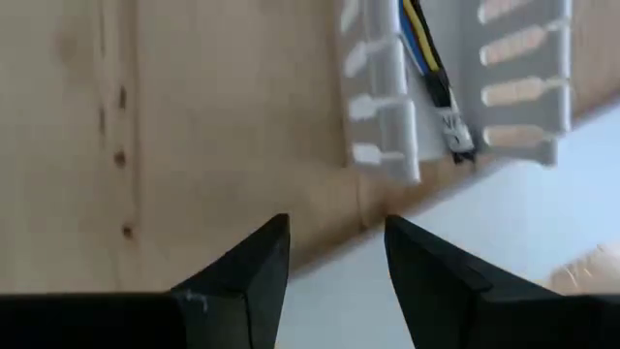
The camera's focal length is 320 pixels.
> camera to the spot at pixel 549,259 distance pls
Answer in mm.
Approx. 131 millimetres
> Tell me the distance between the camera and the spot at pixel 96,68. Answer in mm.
Approx. 107 millimetres
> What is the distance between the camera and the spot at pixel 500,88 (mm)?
Approx. 127 millimetres
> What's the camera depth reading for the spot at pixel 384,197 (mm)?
Approx. 128 millimetres
